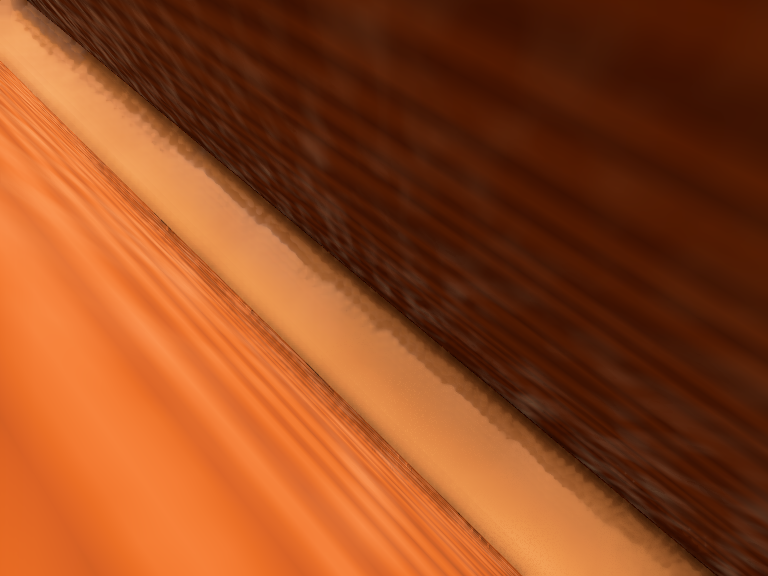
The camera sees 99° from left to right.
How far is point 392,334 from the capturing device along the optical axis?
0.815m

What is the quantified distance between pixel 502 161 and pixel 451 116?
0.187 feet

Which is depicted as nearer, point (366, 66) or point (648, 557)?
point (366, 66)

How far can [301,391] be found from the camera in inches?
12.92

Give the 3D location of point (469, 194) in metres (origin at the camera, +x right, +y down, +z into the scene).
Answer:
(0.086, -0.094, 0.331)

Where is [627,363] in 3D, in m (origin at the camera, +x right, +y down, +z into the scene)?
(0.260, 0.081, 0.351)

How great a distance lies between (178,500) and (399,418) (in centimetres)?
72.7

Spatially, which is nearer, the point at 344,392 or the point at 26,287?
the point at 26,287

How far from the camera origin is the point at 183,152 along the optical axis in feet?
3.449

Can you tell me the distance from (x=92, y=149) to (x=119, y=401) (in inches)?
55.35

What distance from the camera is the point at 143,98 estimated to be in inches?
45.21

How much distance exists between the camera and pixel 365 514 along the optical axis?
0.510ft

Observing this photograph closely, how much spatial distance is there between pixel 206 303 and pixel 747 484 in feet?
1.965

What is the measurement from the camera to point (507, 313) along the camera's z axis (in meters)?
0.455

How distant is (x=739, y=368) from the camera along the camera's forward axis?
0.847 feet

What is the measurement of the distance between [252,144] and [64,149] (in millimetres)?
315

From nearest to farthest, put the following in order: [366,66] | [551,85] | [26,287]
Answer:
1. [26,287]
2. [551,85]
3. [366,66]

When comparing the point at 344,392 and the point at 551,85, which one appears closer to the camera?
the point at 551,85

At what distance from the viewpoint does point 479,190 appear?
31.7 cm

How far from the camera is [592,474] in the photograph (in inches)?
27.29

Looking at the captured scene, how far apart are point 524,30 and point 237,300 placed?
67.0 cm

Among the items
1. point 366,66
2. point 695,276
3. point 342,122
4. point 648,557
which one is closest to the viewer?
point 695,276

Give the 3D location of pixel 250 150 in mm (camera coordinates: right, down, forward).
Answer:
(-298, -306, 734)
